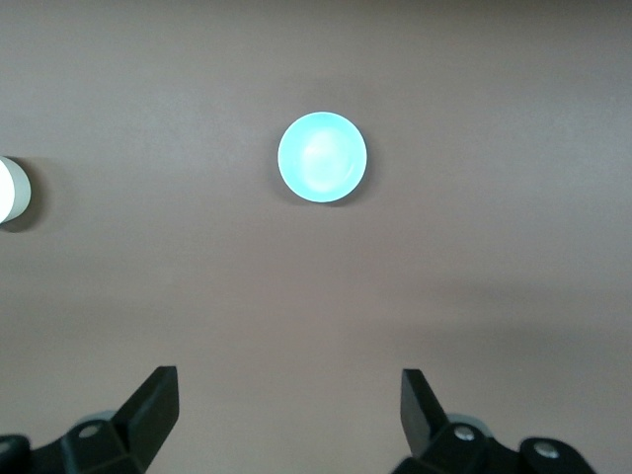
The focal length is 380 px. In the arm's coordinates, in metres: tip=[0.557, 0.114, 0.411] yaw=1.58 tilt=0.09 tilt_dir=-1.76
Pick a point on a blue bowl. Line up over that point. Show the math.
Blue bowl: at (321, 148)
Going straight down, the gripper lands at: (331, 250)
Error right in the picture ≈ -0.013 m
Error up in the picture ≈ 0.149 m
Picture right, in the arm's axes = (cos(yaw), sin(yaw)) = (cos(1.58), sin(1.58)) = (-0.009, 1.000)
Picture up, in the arm's axes = (-sin(yaw), cos(yaw)) = (-1.000, -0.009)
Move = error right · picture right + error up · picture up = -0.013 · (-0.009, 1.000) + 0.149 · (-1.000, -0.009) = (-0.149, -0.014) m
Goal = tip + move = (0.557, 0.114) + (-0.149, -0.014) = (0.408, 0.100) m
Length of the move = √((-0.149)² + (-0.014)²) = 0.150 m
Already lined up (within 0.02 m)? 0.150 ≥ 0.02, so no
